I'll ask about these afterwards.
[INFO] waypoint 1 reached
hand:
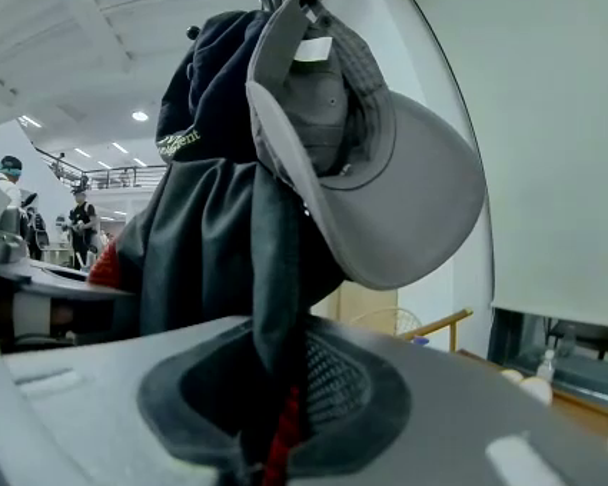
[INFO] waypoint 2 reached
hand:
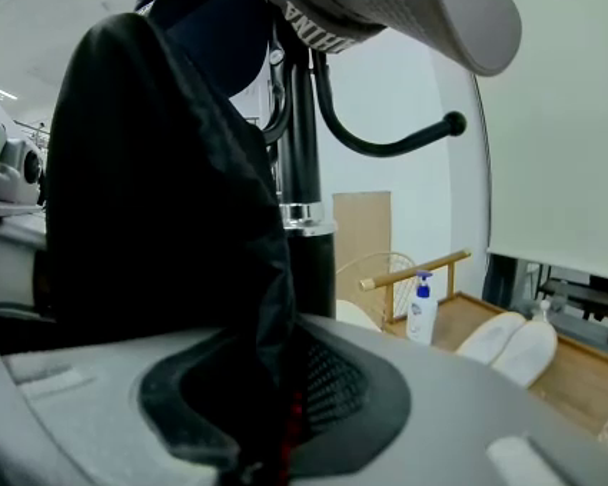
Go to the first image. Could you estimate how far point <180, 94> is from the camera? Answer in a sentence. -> The distance from the camera to point <180, 94> comes out to 18.7 centimetres.
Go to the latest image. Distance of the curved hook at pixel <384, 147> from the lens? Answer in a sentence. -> The depth of the curved hook at pixel <384, 147> is 15.0 centimetres.
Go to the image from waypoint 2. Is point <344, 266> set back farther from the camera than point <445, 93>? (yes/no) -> Yes
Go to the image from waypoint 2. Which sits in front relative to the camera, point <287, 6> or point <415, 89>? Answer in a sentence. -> Of the two, point <287, 6> and point <415, 89>, the one nearest the camera is point <287, 6>.
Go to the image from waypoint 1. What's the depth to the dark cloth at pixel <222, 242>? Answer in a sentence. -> The dark cloth at pixel <222, 242> has a depth from the camera of 9.8 centimetres.
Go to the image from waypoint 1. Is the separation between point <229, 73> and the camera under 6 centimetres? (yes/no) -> No
